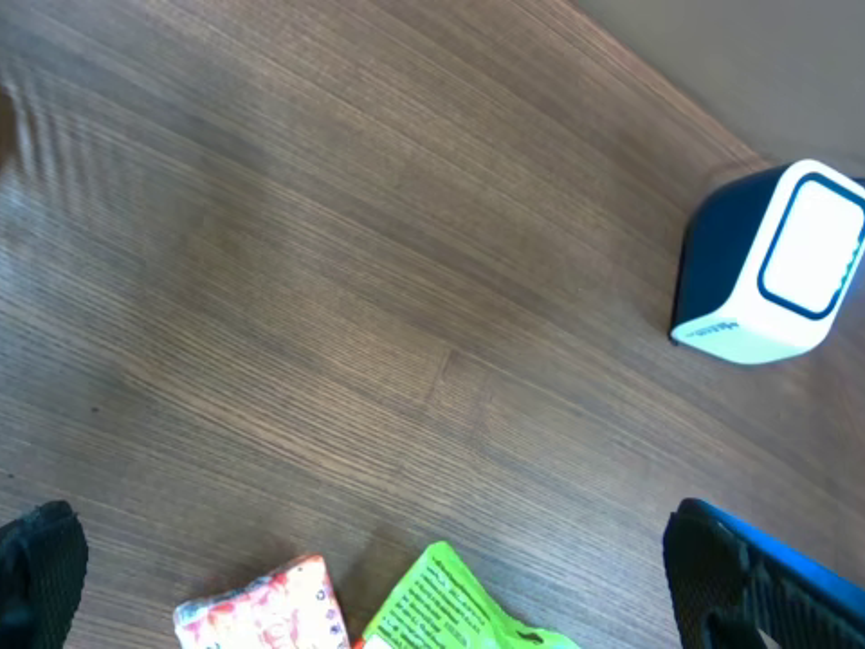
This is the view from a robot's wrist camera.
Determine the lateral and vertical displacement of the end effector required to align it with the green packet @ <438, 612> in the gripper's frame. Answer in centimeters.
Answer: 3.2 cm right, then 20.1 cm down
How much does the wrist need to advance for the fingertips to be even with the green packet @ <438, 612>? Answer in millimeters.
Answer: roughly 141 mm
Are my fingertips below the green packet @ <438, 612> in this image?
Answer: no
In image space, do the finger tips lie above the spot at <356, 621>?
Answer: yes
